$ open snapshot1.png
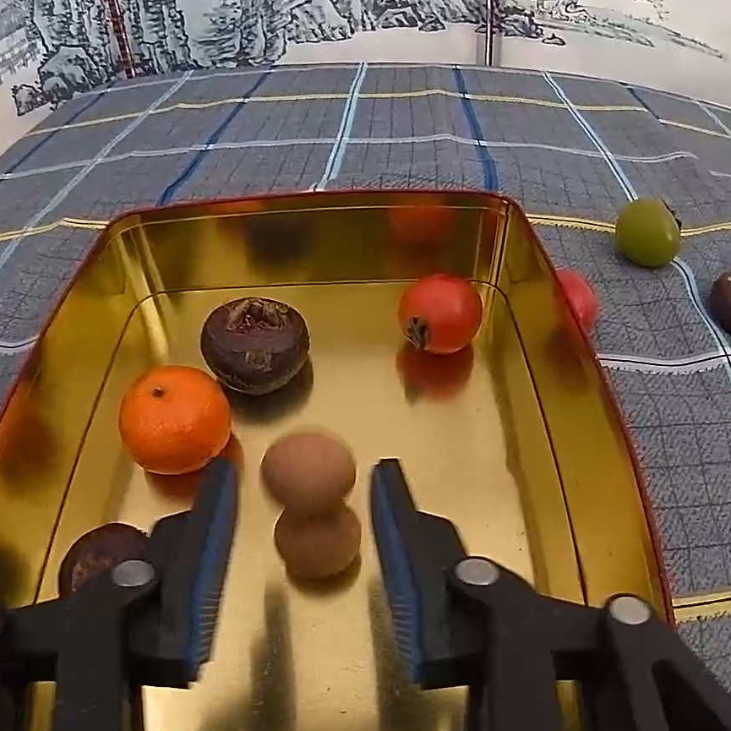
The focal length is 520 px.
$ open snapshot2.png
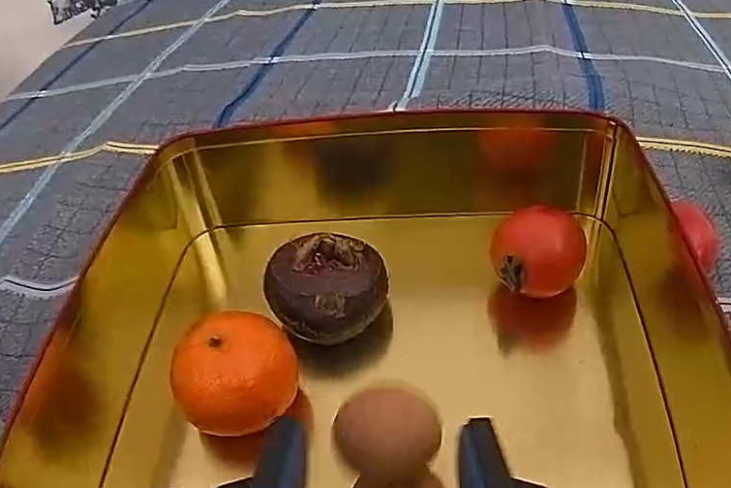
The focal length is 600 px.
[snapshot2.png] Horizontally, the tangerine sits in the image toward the left.
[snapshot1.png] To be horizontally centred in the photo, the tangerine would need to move right.
